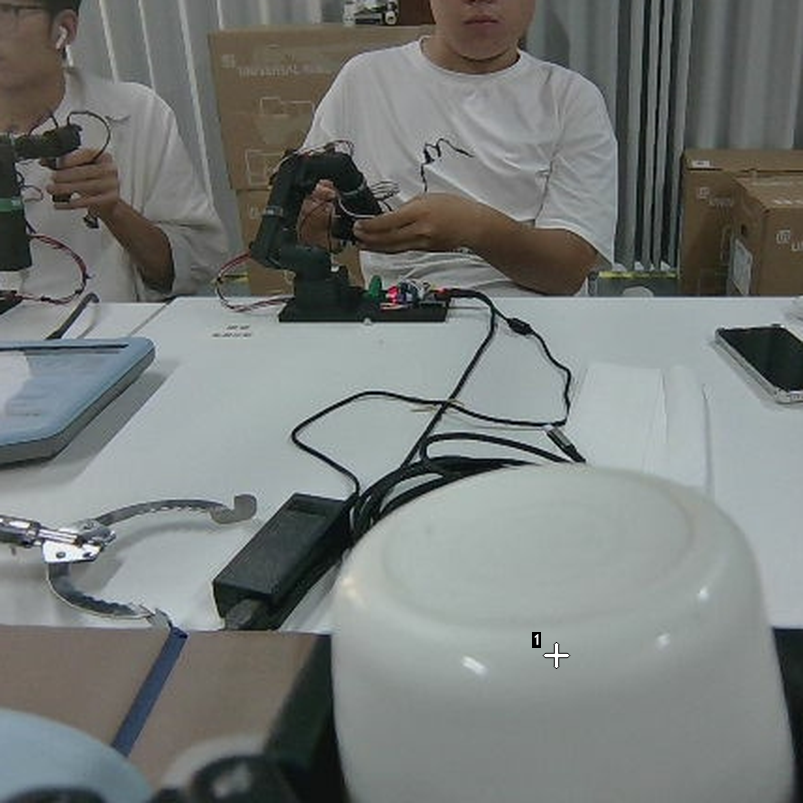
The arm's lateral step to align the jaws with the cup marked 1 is 0.004 m to the left.
